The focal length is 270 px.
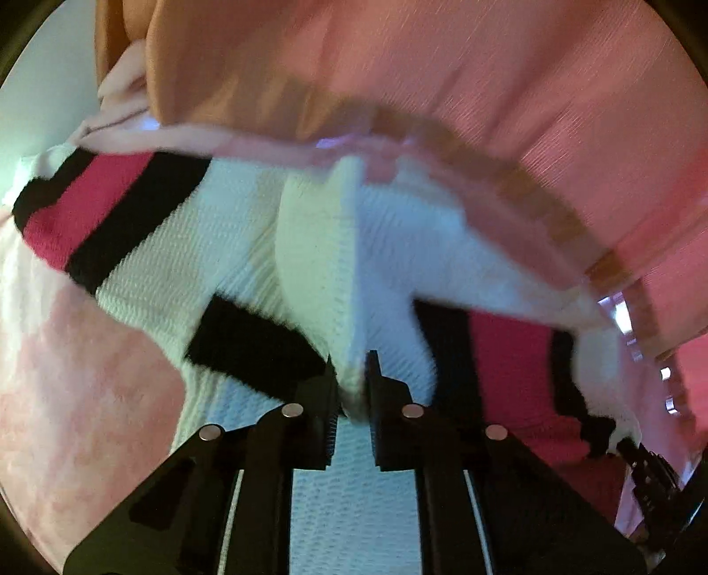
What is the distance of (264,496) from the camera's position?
0.158 feet

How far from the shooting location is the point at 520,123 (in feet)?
0.625

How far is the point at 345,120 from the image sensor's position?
226mm

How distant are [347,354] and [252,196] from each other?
0.143 meters

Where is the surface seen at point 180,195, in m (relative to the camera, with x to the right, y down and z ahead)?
(-0.131, -0.070, 0.171)

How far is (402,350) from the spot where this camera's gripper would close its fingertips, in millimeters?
47

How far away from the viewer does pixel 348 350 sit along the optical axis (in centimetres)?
11.7

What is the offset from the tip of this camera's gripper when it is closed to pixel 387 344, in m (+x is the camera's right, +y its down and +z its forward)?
(0.023, 0.000, 0.032)

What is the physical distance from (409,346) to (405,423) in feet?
0.300

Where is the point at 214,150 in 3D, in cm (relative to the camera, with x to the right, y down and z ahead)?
(-12.4, -12.5, 20.3)

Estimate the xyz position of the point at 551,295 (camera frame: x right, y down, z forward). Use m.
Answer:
(0.224, 0.009, 0.245)

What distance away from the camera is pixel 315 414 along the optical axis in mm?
83

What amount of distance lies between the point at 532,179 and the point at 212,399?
1.133ft

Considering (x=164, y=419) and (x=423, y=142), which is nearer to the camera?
(x=164, y=419)

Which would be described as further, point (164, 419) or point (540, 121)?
point (540, 121)

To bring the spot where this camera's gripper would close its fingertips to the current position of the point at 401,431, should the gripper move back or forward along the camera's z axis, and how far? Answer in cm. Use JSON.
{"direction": "back", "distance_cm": 5.5}

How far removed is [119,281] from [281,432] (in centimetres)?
14.7

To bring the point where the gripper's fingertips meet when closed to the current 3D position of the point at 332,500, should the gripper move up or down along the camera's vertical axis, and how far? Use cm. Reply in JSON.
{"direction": "down", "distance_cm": 7.4}

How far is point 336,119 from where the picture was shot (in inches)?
8.82

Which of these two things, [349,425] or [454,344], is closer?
[349,425]

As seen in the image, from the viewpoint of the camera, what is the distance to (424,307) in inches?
7.32

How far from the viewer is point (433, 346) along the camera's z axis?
0.565ft

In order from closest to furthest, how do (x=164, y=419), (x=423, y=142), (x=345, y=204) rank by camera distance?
1. (x=164, y=419)
2. (x=345, y=204)
3. (x=423, y=142)

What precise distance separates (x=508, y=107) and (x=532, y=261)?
0.169 meters

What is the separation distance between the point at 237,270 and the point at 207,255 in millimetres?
24

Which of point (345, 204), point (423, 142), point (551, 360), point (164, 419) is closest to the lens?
point (164, 419)

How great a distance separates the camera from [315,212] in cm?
16.5
